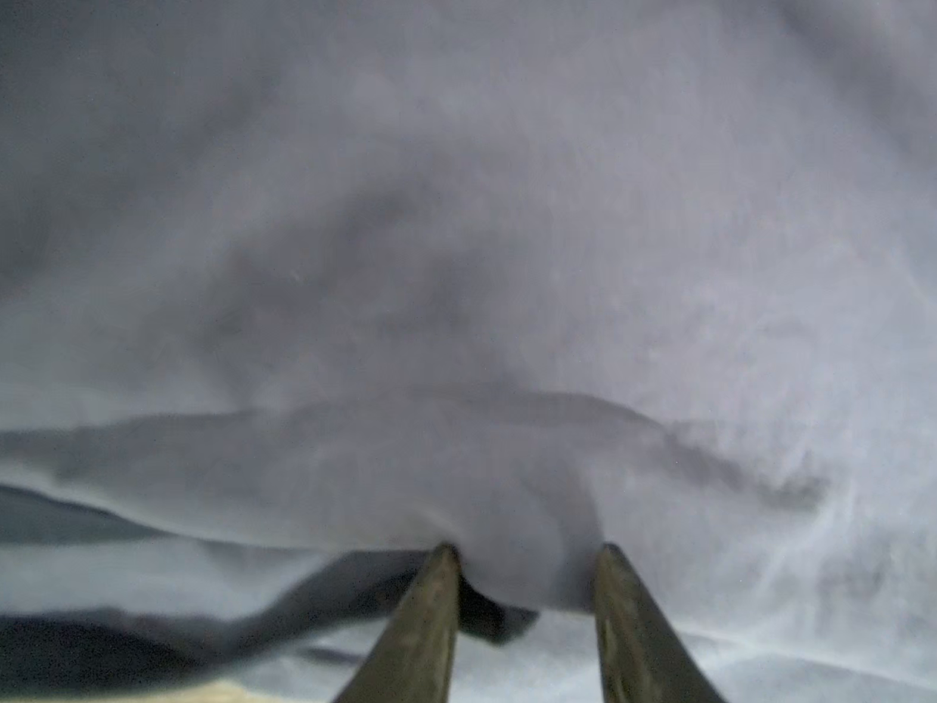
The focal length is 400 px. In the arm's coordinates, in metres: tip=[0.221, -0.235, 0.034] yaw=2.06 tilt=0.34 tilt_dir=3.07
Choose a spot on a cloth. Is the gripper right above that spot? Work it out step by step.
Cloth: at (495, 248)
Going straight down, the gripper lands at: (512, 566)
Gap right in the image: about -0.001 m
Gap up in the image: about 0.072 m
Image right, in the arm's axes = (cos(yaw), sin(yaw)) = (cos(2.06), sin(2.06)) = (-0.470, 0.883)
Image up, in the arm's axes = (-sin(yaw), cos(yaw)) = (-0.883, -0.470)
Move = gap right * image right + gap up * image up = -0.001 * (-0.470, 0.883) + 0.072 * (-0.883, -0.470) = (-0.063, -0.035) m
Target = tip + move = (0.221, -0.235) + (-0.063, -0.035) = (0.158, -0.270) m
Length of the move = sqrt((-0.063)^2 + (-0.035)^2) = 0.072 m
Lined up (within 0.02 m)? 0.072 >= 0.02, so no
